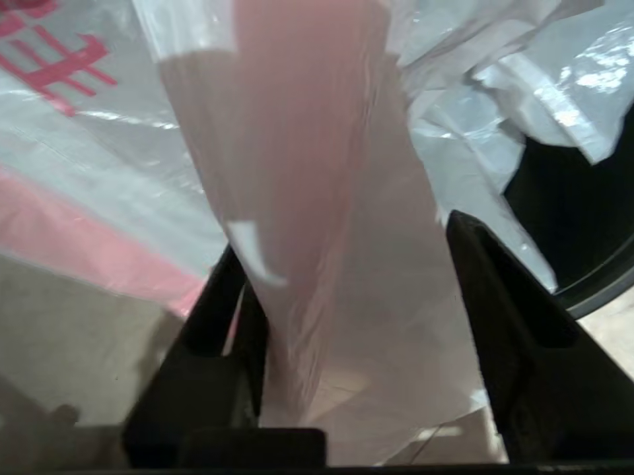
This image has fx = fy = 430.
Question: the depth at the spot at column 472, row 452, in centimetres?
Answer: 48.8 centimetres

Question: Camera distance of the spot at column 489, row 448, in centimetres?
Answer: 47.6 centimetres

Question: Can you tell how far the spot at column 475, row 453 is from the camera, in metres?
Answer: 0.485 metres

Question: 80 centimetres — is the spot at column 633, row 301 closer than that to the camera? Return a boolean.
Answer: true

